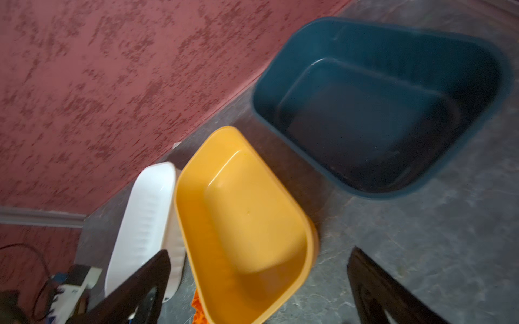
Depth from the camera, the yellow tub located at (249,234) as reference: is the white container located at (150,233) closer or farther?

farther

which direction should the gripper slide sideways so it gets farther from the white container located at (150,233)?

right

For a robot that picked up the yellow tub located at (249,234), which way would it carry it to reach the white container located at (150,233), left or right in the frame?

left

